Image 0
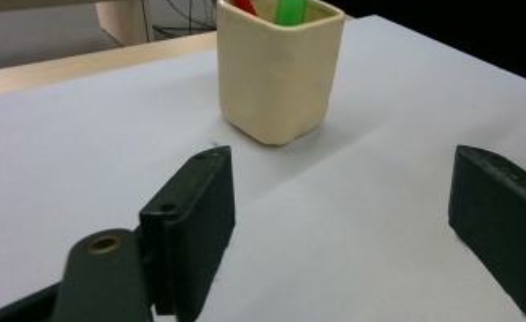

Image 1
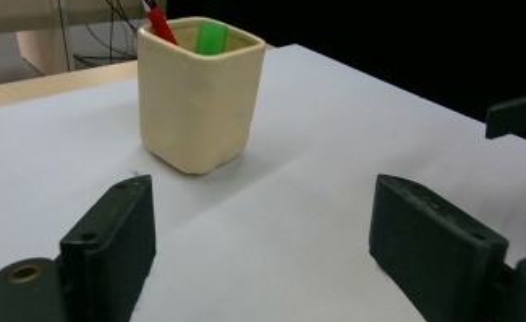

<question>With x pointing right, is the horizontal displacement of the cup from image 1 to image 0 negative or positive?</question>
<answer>positive</answer>
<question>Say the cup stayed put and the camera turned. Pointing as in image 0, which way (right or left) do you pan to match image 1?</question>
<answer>right</answer>
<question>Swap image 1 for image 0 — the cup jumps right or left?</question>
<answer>right</answer>
